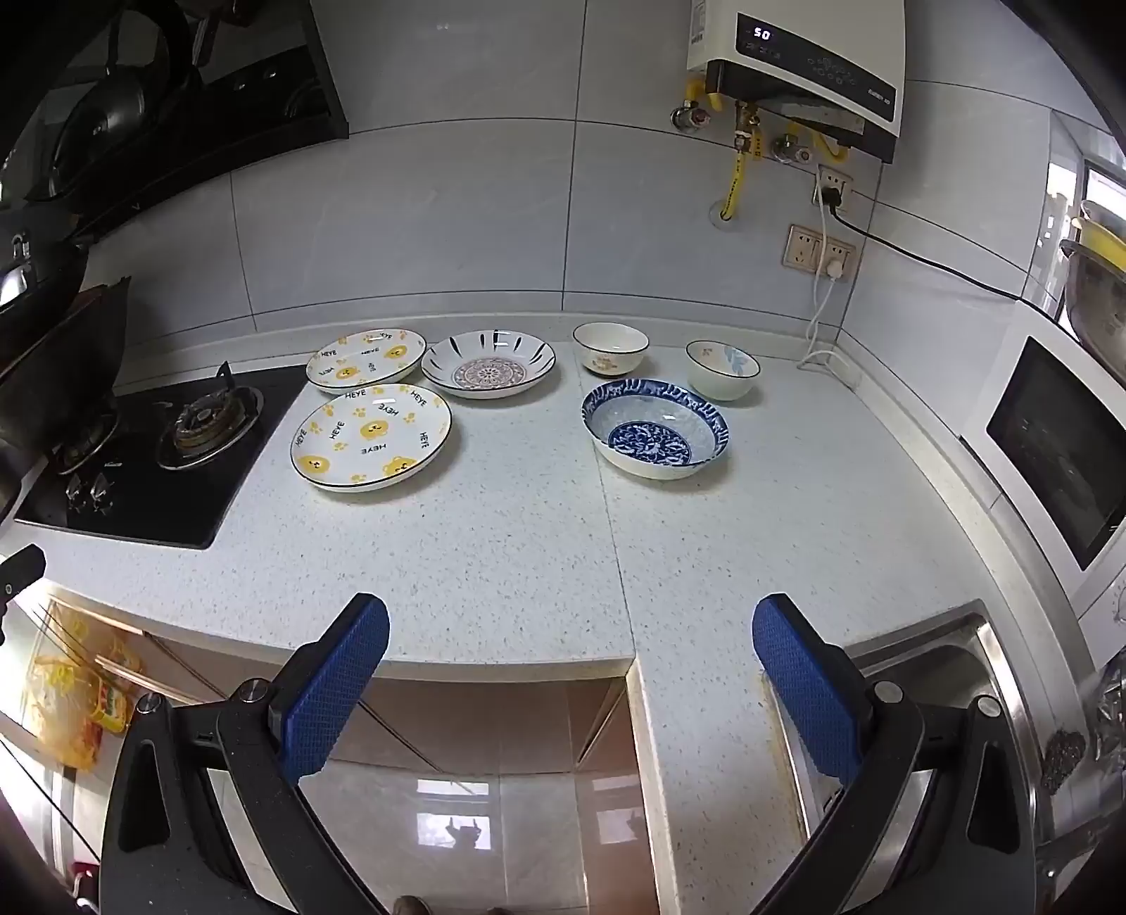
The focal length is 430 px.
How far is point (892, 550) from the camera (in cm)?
42.2
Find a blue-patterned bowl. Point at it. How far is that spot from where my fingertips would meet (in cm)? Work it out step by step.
Where the fingertips would meet: at (568, 593), depth: about 12.9 cm
Blue-patterned bowl: at (654, 430), depth: about 54.3 cm
Ahead = object depth - fingertip depth = 54.3 - 12.9 = 41.4 cm
Right of the fingertips: about 11.3 cm
Down from the fingertips: about -9.3 cm
Distance = sqrt(ahead^2 + right^2 + down^2) = sqrt(41.4^2 + 11.3^2 + (-9.3)^2) = 43.9 cm
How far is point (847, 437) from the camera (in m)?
0.599
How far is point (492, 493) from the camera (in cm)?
45.4
